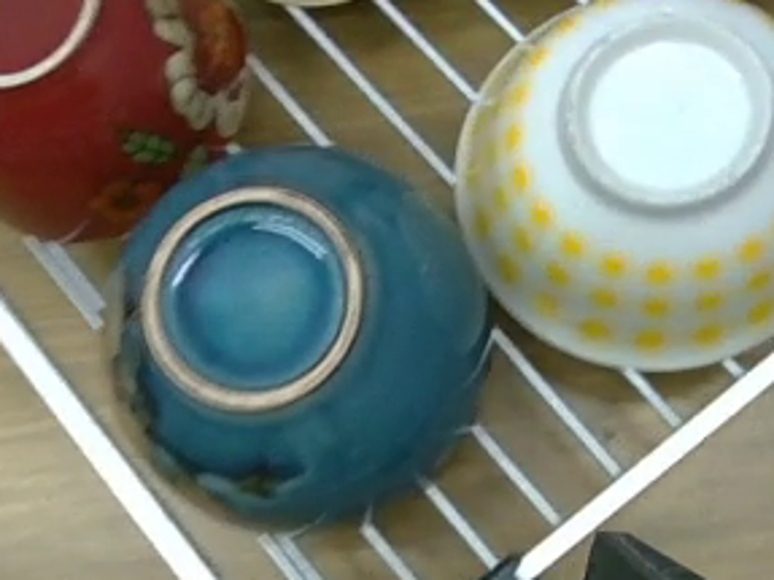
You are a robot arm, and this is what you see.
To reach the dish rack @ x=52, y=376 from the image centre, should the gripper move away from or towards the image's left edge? towards
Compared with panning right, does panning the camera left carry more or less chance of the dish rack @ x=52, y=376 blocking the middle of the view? more
